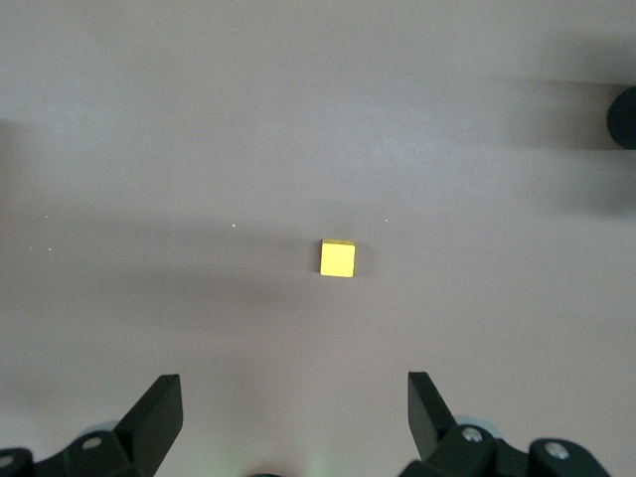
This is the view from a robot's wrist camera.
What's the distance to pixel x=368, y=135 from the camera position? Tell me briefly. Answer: Estimated at 59.7 cm.
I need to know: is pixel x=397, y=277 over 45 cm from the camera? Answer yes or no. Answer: yes
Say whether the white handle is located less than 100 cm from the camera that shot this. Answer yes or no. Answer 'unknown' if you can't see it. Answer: unknown
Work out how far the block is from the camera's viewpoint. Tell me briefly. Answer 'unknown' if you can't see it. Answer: Approximately 58.5 cm.
